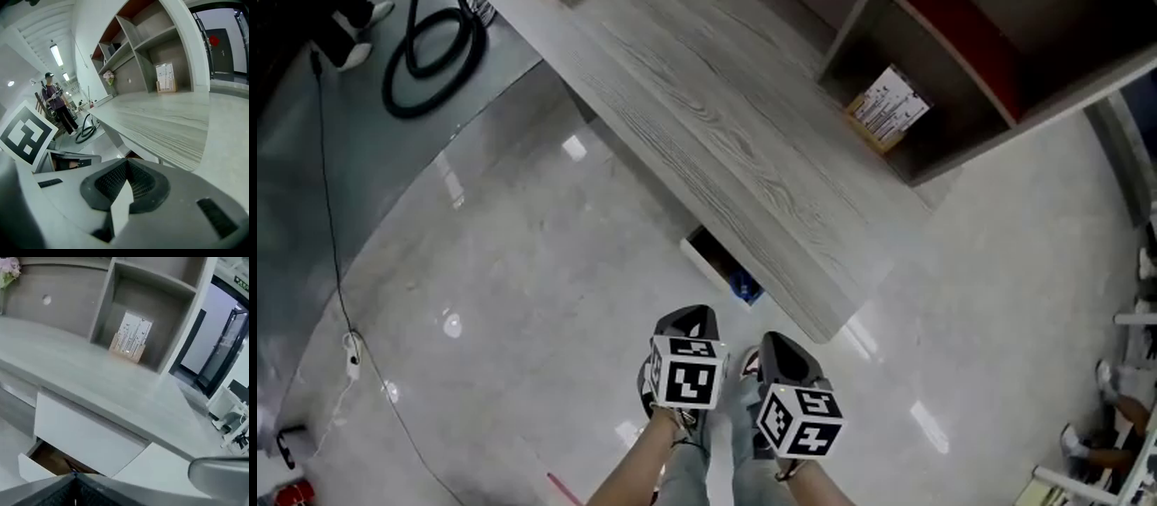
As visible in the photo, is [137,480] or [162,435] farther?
[137,480]

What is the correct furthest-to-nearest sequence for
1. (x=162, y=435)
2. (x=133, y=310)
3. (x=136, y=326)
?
(x=133, y=310) → (x=136, y=326) → (x=162, y=435)

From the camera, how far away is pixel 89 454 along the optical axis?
0.22 meters

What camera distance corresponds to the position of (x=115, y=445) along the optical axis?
204 mm

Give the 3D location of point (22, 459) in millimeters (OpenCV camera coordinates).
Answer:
(-211, 170, 193)

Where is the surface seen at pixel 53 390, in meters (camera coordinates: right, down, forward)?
(-0.086, 0.009, 0.150)

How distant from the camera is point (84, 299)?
517 millimetres

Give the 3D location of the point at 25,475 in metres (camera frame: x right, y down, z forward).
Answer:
(-0.233, 0.237, 0.215)

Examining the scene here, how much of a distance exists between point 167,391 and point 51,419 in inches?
10.65

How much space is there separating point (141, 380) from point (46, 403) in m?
0.21

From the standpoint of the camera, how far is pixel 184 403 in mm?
330

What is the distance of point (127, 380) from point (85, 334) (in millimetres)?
396

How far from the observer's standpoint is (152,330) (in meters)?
0.54

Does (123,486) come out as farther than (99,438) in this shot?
No

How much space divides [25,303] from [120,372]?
64.6 cm

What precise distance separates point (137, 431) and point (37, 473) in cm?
25.3

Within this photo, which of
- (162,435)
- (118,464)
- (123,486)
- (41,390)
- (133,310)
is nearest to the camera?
(123,486)

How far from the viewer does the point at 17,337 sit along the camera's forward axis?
0.25m

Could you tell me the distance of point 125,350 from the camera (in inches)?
17.59

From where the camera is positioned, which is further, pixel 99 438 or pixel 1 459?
pixel 1 459

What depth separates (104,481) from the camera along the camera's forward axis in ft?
0.26

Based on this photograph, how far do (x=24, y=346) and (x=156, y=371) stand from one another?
0.39 metres

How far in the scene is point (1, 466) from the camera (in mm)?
413
